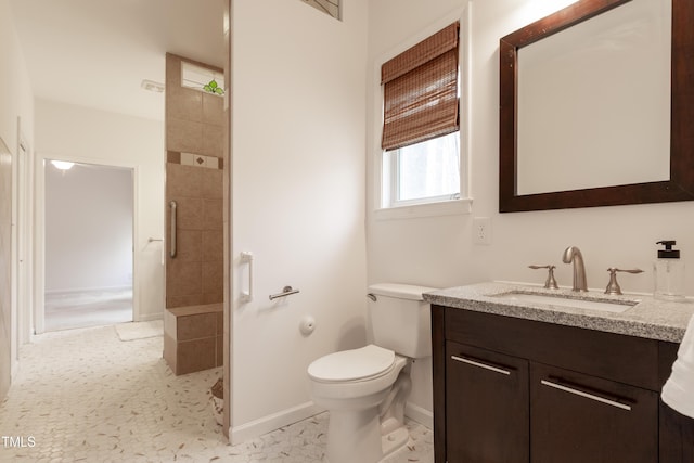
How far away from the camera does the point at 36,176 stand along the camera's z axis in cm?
391

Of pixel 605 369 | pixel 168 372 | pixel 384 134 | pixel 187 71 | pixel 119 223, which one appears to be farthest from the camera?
pixel 119 223

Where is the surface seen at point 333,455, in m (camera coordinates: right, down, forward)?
(-0.06, 1.03, 1.60)

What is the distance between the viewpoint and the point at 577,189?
1416mm

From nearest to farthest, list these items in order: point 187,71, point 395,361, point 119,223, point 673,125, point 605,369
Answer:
point 605,369 → point 673,125 → point 395,361 → point 187,71 → point 119,223

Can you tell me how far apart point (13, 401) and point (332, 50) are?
310 centimetres

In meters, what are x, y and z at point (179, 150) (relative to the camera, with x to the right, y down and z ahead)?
(-1.55, -0.75, 3.21)

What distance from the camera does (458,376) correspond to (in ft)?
4.32

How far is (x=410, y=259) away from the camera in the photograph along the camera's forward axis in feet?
6.88

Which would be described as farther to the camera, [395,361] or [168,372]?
[168,372]

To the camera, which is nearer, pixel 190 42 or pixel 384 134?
pixel 384 134

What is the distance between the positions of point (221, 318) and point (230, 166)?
1.58m

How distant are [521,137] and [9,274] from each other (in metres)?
3.61

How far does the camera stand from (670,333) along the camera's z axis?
834 millimetres

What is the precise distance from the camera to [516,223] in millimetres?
1607

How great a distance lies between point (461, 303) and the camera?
4.20 feet

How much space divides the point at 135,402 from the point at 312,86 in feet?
7.69

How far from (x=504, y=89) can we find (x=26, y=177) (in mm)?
4567

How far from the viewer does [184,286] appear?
10.5 ft

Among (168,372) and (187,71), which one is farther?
(187,71)

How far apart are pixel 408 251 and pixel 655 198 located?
1.17 m

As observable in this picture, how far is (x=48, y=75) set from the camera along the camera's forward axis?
354 centimetres

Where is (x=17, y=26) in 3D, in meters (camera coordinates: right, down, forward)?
(-2.62, -1.63, 2.76)
